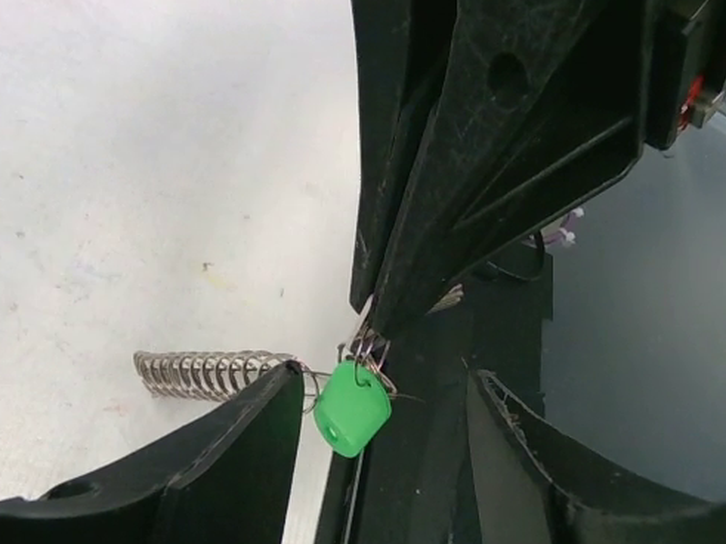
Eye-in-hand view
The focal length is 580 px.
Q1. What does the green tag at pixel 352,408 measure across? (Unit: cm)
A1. 2.0 centimetres

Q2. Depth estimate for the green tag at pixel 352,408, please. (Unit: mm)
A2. 165 millimetres

